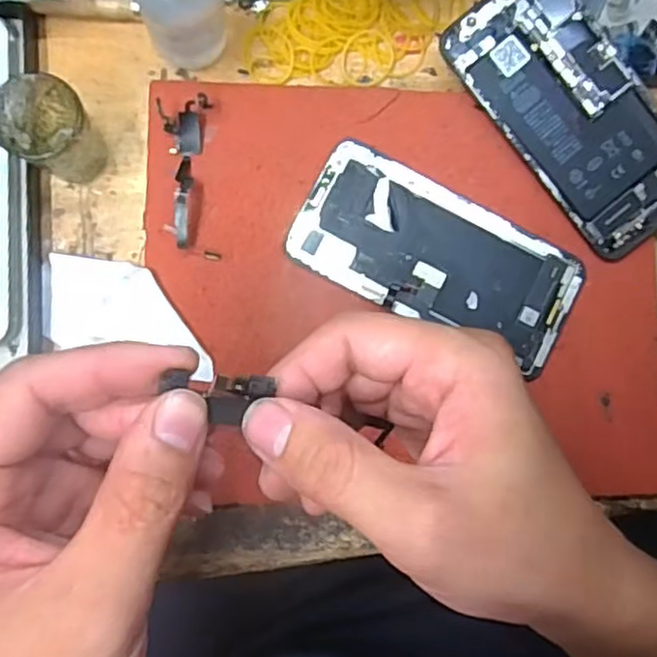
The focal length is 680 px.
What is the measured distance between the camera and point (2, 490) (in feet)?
0.647

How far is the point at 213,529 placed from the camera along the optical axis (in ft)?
1.075

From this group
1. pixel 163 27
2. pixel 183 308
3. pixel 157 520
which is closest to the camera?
pixel 157 520

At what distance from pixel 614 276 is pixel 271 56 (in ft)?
0.673

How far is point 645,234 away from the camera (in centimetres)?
32.6

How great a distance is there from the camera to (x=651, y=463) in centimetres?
32.5

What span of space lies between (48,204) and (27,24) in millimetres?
85

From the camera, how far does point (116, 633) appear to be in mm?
186

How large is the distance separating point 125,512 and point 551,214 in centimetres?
24.3

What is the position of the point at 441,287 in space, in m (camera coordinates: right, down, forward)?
(0.056, -0.020, 0.328)

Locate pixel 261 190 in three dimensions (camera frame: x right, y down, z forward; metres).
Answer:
(-0.032, -0.068, 0.336)

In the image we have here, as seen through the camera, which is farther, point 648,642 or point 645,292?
point 645,292

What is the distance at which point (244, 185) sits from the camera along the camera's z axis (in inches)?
13.25

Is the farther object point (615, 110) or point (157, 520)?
point (615, 110)

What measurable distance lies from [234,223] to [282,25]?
104 mm

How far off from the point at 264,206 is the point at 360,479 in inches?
7.08

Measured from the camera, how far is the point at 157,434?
20.0cm

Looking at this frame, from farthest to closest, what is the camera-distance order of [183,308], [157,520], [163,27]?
1. [183,308]
2. [163,27]
3. [157,520]

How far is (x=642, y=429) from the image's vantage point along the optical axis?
327 millimetres

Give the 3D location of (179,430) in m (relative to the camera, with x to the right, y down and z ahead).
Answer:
(-0.042, 0.029, 0.203)

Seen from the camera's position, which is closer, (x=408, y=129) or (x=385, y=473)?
(x=385, y=473)

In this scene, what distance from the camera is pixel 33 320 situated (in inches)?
12.98

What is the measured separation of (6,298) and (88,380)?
146 millimetres
